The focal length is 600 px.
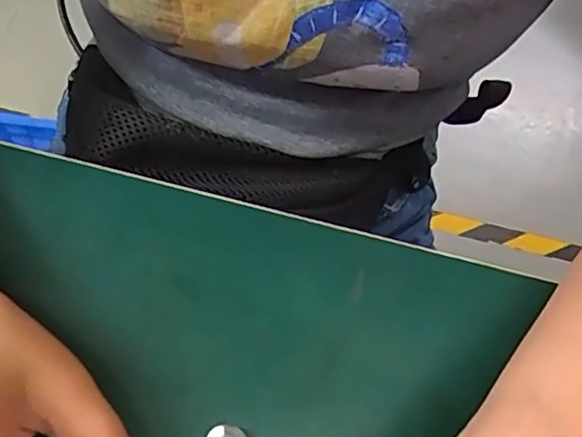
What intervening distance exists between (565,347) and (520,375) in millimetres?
18

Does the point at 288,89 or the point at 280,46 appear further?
the point at 288,89

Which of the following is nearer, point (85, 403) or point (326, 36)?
point (85, 403)

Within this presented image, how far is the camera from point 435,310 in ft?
0.788

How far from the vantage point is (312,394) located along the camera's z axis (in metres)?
0.227

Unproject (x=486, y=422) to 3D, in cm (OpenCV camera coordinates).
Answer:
(5.7, 6.0, 17.8)

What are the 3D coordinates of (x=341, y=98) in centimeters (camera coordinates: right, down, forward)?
(2.8, -6.7, 33.6)

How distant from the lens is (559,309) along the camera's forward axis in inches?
8.77

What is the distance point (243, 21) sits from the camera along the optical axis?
0.858 ft

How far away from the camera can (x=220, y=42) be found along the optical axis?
0.275 meters

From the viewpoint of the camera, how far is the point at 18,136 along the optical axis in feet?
3.128

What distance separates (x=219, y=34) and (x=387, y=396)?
0.561ft

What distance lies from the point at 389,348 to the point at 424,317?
0.75 inches

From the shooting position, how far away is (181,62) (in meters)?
0.333

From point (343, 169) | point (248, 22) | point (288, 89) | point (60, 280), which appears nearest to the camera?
point (60, 280)

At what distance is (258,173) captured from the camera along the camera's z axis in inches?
14.17

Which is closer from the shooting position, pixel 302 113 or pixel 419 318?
pixel 419 318

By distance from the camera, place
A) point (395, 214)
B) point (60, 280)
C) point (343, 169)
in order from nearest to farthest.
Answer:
point (60, 280) < point (343, 169) < point (395, 214)

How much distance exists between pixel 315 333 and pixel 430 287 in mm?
50

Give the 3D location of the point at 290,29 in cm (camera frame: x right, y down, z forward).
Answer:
(0.0, -8.2, 26.1)

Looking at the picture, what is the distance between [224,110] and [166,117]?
1.51 inches

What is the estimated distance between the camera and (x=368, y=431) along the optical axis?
0.220 metres

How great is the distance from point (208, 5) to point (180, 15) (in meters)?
0.016
